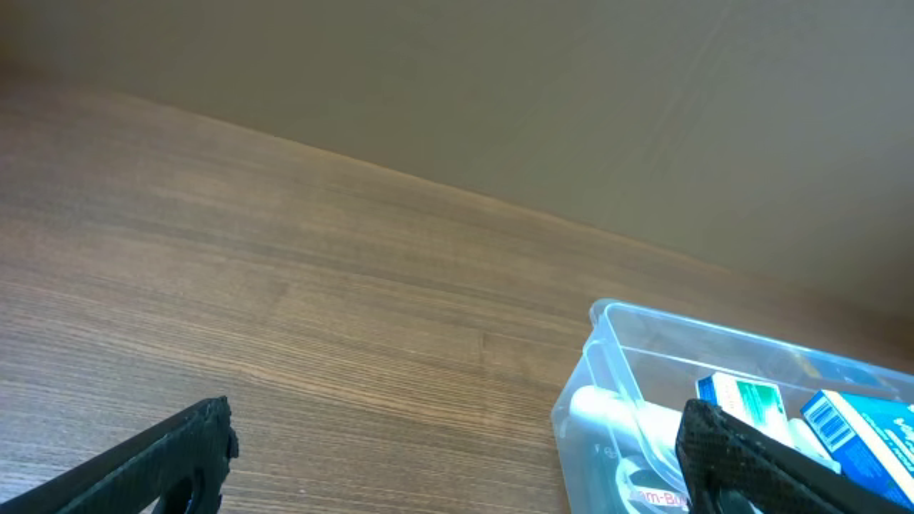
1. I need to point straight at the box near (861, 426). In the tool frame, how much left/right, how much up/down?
0.273m right and 0.166m down
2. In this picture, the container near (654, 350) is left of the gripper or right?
right
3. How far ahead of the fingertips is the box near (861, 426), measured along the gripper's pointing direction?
0.158m
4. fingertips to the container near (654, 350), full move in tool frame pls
0.135m right, 0.124m down and 0.186m forward
